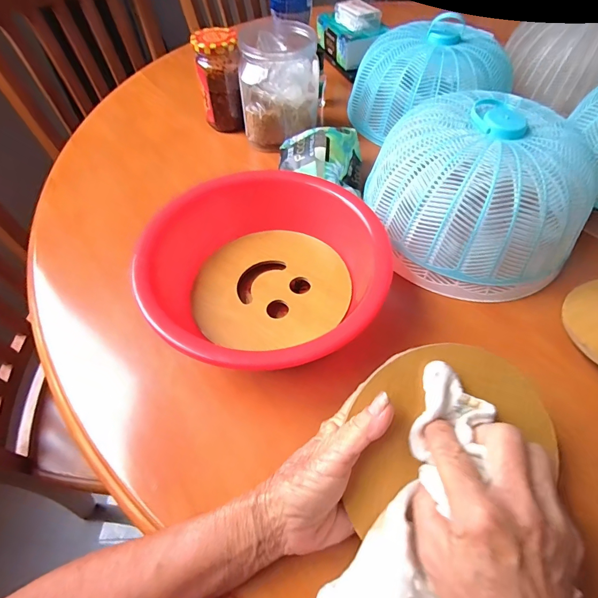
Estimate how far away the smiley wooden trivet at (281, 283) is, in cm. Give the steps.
Edges: (192, 290), (352, 290)
True size ~ 16.7 cm
Size in the image = 352 - 192 = 160 px
Focal length ~ 380 px
Depth = focal length * true size / size in the image = 380 * 16.7 / 160 = 39.7 cm
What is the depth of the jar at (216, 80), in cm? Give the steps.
Edges: (213, 27), (222, 132)
True size ~ 15.7 cm
Size in the image = sqrt((222 - 213)**2 + (132 - 27)**2) = 105 px
Depth = focal length * true size / size in the image = 380 * 15.7 / 105 = 56.8 cm
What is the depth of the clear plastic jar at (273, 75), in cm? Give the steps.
Edges: (273, 16), (276, 149)
True size ~ 18.8 cm
Size in the image = sqrt((276 - 273)**2 + (149 - 16)**2) = 133 px
Depth = focal length * true size / size in the image = 380 * 18.8 / 133 = 53.7 cm
